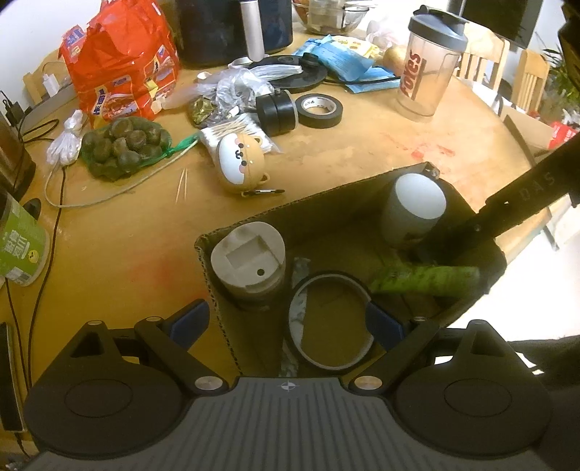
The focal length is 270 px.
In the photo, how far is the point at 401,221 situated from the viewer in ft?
0.739

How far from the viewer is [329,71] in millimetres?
440

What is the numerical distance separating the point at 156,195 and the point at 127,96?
0.184m

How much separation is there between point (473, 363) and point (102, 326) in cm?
12.4

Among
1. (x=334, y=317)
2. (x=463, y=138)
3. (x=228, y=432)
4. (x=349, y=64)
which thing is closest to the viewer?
(x=228, y=432)

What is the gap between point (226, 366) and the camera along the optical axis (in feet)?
0.710

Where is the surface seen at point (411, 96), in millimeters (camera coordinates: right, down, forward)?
(194, -229, 347)

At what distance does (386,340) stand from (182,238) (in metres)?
0.235

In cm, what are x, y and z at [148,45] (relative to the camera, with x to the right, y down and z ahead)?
(-20.1, -28.4, 27.3)

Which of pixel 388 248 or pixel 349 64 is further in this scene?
pixel 349 64

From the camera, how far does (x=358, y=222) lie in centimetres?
26.9

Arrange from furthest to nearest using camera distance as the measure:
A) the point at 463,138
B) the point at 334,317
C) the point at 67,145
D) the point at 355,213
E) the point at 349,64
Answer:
1. the point at 349,64
2. the point at 463,138
3. the point at 67,145
4. the point at 355,213
5. the point at 334,317

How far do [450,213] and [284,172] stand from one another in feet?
0.634

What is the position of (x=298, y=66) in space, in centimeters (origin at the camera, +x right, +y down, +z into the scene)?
(1.9, -31.2, 40.5)

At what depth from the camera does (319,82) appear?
40.6 cm

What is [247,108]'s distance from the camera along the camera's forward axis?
356 mm

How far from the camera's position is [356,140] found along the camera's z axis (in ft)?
1.145

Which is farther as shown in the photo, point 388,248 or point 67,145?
point 67,145

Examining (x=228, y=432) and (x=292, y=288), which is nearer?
(x=228, y=432)

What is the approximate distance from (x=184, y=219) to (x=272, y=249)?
15.8 centimetres

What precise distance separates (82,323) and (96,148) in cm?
23.9

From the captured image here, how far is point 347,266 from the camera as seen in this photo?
0.832 ft

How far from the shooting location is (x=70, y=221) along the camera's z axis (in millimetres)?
288
